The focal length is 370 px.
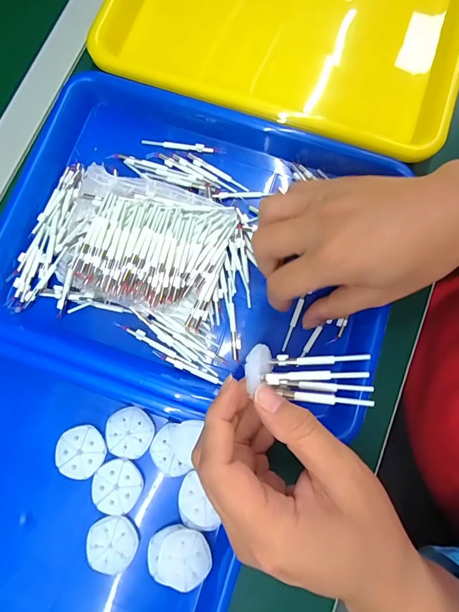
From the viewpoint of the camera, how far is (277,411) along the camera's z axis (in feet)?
0.76

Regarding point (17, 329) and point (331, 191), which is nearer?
point (331, 191)

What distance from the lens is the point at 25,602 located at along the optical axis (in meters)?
0.31

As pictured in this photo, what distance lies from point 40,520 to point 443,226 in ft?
1.20

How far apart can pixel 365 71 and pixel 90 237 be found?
0.31 meters

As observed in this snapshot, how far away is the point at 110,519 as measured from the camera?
1.005 feet

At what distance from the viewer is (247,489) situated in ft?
0.67

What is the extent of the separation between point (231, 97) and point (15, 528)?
1.299 feet

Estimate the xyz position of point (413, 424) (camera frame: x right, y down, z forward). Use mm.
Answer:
(188, 119, 397)

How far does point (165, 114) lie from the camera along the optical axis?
33.0 centimetres

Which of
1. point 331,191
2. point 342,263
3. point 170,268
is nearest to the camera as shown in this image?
point 342,263

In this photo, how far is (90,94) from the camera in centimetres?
32.6

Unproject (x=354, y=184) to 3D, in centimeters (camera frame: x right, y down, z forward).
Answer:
(9.0, -8.9, 26.2)

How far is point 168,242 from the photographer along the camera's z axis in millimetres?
290

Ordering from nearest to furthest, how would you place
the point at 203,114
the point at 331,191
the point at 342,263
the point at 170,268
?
the point at 342,263
the point at 331,191
the point at 170,268
the point at 203,114

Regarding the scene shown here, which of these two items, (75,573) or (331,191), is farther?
(75,573)

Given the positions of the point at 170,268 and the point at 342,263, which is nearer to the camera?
the point at 342,263

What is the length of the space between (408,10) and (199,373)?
0.46 m

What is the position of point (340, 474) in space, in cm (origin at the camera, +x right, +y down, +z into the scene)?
(6.1, 9.1, 21.8)

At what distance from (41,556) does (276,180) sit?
36.1 cm

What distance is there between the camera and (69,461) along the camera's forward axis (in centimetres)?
31.0

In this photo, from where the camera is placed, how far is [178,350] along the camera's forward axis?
32.2 cm

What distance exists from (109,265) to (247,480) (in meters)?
0.18
